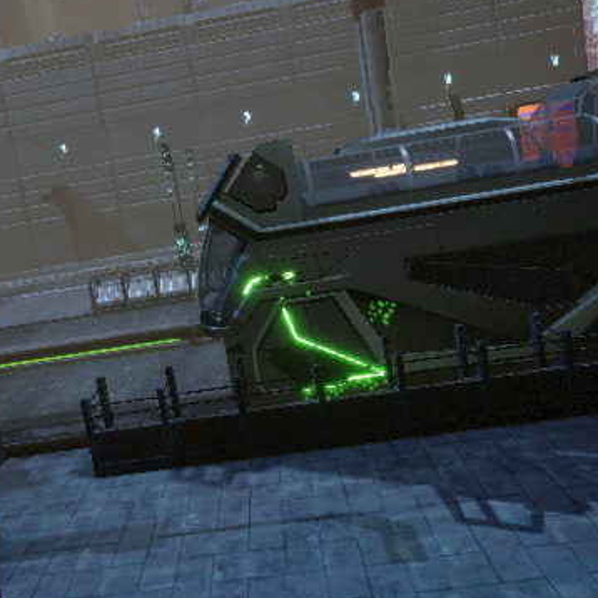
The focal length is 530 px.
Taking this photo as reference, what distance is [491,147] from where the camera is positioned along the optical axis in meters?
33.1

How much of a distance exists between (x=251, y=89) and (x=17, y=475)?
27148mm

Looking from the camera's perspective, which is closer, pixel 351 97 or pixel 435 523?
pixel 435 523

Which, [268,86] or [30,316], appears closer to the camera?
[30,316]

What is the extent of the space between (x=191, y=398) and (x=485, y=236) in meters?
7.96

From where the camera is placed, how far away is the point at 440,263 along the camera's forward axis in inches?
374

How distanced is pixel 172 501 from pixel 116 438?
1.40 meters

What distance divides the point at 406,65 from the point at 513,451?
2846cm

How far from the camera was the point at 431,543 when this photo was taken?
21.4 feet

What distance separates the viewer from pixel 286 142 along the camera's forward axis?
9.09 m

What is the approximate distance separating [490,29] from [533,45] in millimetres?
2731

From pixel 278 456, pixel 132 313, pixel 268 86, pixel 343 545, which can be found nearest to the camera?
pixel 343 545

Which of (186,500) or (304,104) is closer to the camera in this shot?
(186,500)

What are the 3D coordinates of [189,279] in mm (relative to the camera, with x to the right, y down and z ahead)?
(-3988, -725, 18850)

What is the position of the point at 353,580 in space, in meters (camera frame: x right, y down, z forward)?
(0.50, 2.87, 6.10)

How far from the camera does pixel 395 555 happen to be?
6.39 meters

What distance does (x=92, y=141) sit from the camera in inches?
1221

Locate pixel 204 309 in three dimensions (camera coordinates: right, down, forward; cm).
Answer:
(-196, 19, 1080)

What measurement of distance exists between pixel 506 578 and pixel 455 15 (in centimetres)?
3229

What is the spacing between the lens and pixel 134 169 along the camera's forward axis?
3146 centimetres

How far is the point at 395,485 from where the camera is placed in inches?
298

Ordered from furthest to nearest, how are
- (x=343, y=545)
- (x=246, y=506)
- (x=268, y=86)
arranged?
(x=268, y=86) > (x=246, y=506) > (x=343, y=545)

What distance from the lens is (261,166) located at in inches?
359
